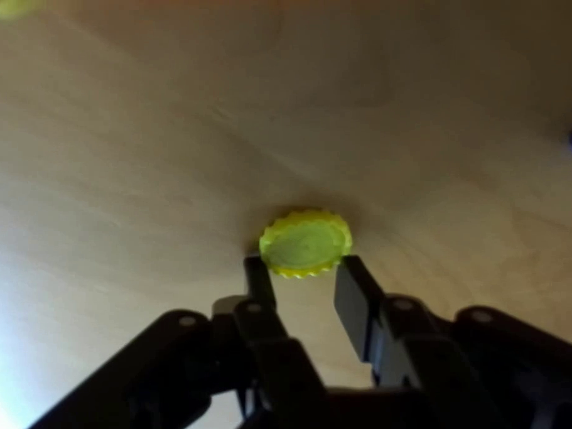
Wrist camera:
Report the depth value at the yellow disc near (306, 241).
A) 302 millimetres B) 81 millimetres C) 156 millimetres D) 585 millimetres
C
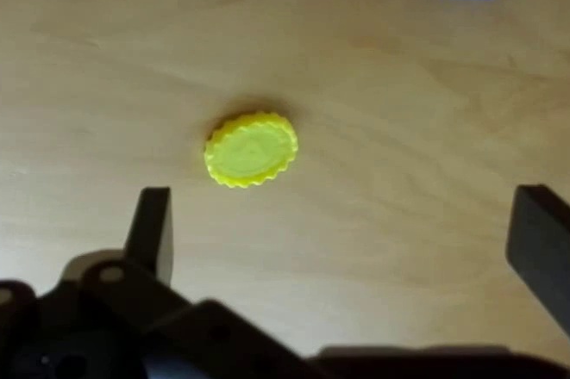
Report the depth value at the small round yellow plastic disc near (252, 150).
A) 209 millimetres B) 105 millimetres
A
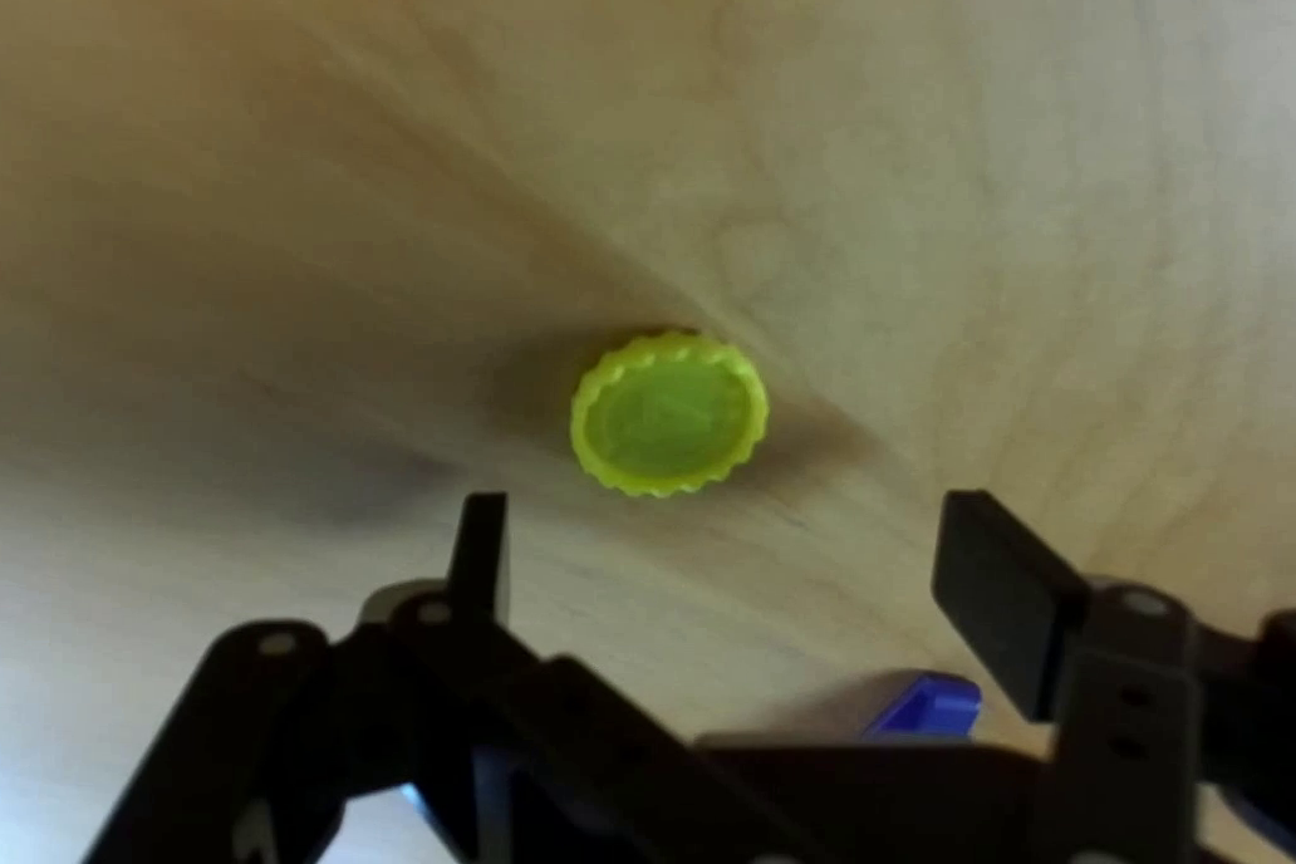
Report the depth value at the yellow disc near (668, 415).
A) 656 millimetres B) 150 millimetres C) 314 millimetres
B
